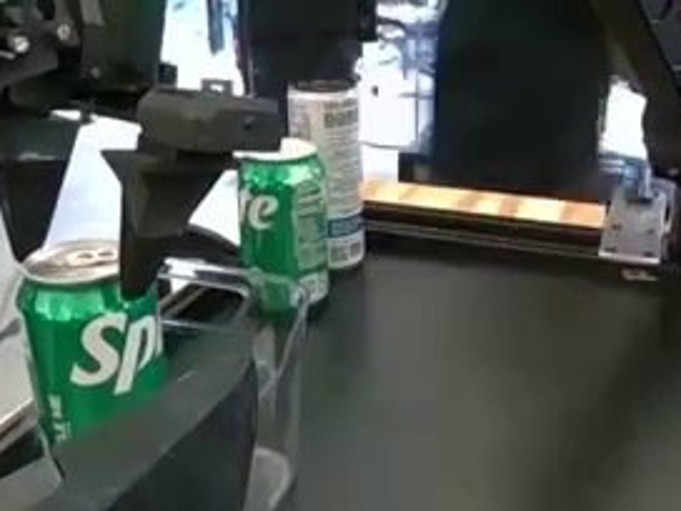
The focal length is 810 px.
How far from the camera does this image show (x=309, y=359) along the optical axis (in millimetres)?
566

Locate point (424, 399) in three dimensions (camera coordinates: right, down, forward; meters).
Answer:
(0.054, 0.091, 0.514)

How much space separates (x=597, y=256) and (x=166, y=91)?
1.507ft

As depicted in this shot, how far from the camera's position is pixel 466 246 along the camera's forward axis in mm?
736

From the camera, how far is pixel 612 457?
0.452 meters

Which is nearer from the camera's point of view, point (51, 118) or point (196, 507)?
point (196, 507)

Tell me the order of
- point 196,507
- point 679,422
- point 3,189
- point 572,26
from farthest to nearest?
point 572,26 > point 679,422 > point 3,189 > point 196,507

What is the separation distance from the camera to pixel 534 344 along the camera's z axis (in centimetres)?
57.2

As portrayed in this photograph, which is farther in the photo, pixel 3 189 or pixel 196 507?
pixel 3 189

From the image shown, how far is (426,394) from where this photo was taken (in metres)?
0.520

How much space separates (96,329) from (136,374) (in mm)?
34

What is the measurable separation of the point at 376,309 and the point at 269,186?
13.0 centimetres

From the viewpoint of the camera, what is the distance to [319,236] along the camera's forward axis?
2.028ft

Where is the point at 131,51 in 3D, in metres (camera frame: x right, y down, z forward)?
(-0.088, -0.086, 0.352)

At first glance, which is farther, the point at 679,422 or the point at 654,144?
the point at 654,144

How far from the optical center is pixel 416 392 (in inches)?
20.61

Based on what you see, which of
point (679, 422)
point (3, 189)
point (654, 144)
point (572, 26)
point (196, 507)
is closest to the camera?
point (196, 507)

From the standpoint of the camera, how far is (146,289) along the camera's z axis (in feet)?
1.229

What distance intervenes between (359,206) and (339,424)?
9.29 inches

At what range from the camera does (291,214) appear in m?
0.590

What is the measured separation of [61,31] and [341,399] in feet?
0.935

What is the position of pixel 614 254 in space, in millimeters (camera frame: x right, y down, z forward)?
(233, -1, 670)

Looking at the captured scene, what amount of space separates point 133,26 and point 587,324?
396 millimetres
